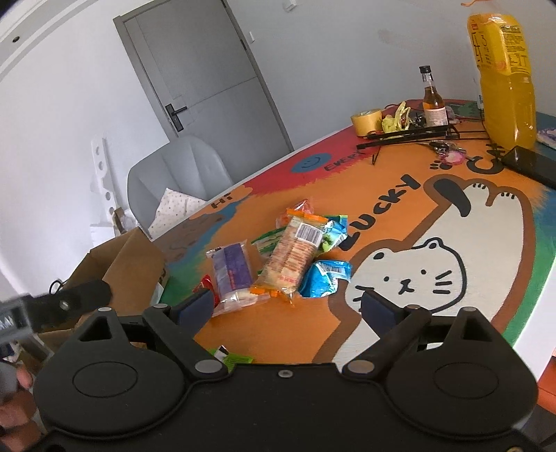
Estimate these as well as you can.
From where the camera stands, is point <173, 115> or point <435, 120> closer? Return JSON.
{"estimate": "point <435, 120>"}
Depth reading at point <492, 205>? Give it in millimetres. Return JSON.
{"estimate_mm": 246}
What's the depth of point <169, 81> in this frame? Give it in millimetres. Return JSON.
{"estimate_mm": 1581}
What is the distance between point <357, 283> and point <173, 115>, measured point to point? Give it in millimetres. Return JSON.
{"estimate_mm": 1942}
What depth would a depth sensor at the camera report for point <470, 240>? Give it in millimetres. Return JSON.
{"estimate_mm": 227}
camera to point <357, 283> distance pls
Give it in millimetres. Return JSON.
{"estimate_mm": 252}
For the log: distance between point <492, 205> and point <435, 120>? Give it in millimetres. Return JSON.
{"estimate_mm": 297}
